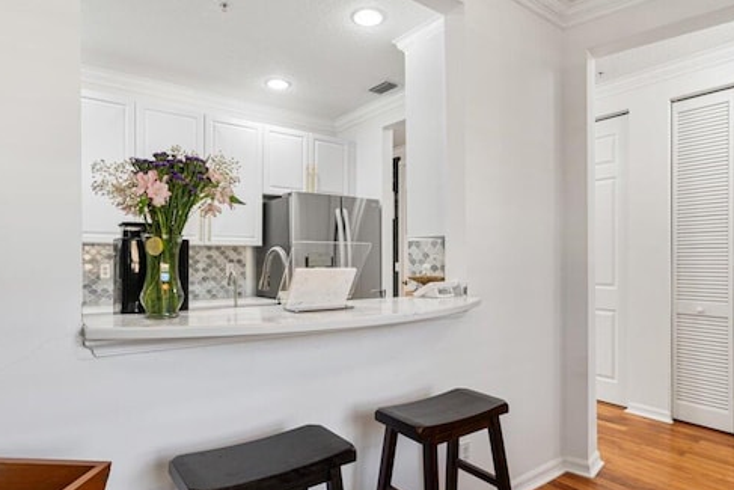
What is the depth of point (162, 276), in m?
1.369
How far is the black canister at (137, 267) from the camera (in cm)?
142.2
